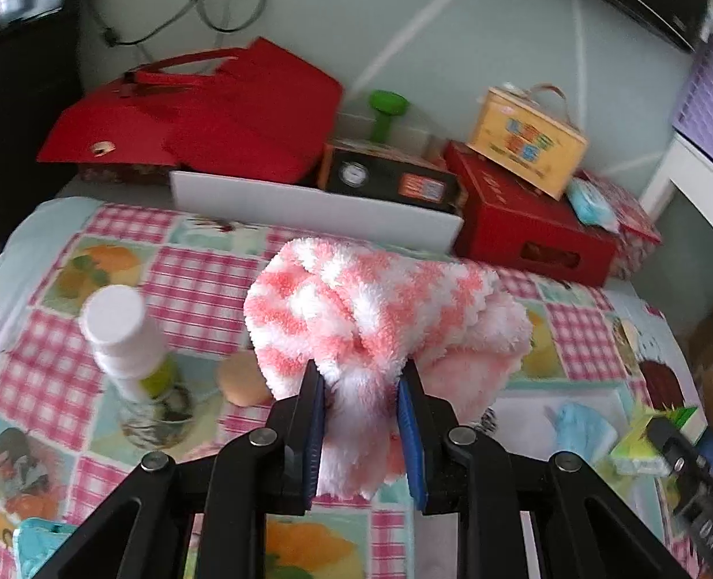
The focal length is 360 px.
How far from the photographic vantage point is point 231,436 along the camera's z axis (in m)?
0.26

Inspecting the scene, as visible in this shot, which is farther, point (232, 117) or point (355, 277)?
point (232, 117)

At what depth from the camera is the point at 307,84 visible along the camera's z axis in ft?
1.69

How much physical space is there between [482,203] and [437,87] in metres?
0.29

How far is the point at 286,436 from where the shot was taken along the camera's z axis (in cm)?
7.8

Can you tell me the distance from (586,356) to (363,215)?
356 millimetres

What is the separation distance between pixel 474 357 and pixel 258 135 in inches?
14.79

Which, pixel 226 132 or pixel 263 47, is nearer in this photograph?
pixel 226 132

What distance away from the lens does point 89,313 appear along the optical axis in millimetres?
190

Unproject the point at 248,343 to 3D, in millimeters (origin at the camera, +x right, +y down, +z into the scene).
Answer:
(-100, 51, 318)

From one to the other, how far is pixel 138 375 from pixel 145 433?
0.07 meters

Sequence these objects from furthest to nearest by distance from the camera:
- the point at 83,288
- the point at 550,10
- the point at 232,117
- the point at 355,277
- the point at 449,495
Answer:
the point at 550,10
the point at 232,117
the point at 83,288
the point at 355,277
the point at 449,495

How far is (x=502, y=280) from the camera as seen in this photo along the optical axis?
449mm

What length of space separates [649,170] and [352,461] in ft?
3.42

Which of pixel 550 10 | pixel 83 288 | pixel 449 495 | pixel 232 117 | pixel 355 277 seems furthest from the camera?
pixel 550 10

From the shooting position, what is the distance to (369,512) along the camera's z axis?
237mm

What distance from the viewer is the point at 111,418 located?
23.6 centimetres

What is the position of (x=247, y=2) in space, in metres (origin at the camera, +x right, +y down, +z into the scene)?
(-0.206, -0.536, 0.477)

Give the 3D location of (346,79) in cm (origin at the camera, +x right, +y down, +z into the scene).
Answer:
(-2.0, -41.0, 60.5)

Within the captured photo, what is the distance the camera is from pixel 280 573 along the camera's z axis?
191 mm

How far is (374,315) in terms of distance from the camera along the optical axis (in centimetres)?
11.4

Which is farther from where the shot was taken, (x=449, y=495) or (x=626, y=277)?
(x=626, y=277)

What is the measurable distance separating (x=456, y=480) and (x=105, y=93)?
78.5cm
